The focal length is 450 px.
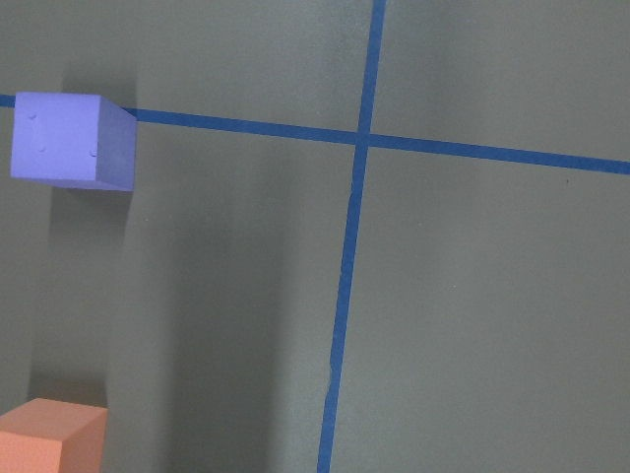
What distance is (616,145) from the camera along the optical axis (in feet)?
1.185

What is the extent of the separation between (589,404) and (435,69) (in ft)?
0.961

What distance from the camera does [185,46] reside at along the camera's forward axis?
37.3 centimetres

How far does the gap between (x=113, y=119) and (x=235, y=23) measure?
128 mm

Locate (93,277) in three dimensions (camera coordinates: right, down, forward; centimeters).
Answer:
(-18.1, 3.5, 37.0)

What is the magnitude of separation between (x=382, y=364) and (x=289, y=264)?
0.356 feet

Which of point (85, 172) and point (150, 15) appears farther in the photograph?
point (150, 15)

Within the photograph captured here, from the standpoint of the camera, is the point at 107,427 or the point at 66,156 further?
the point at 107,427

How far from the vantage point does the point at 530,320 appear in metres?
0.360

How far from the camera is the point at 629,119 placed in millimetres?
361

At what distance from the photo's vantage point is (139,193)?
0.371m

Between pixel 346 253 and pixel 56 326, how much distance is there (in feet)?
0.798

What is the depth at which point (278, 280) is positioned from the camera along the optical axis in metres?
0.366

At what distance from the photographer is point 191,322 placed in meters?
0.367

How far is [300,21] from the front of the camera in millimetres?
371

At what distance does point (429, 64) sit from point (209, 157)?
19.4 centimetres

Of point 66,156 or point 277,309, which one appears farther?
point 277,309

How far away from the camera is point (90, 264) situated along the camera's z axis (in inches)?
14.59

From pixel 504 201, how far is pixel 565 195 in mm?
48

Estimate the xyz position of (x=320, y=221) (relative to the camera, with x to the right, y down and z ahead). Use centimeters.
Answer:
(0.4, -1.1, 36.6)

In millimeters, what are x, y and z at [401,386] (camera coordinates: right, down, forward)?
(68, 121, 361)
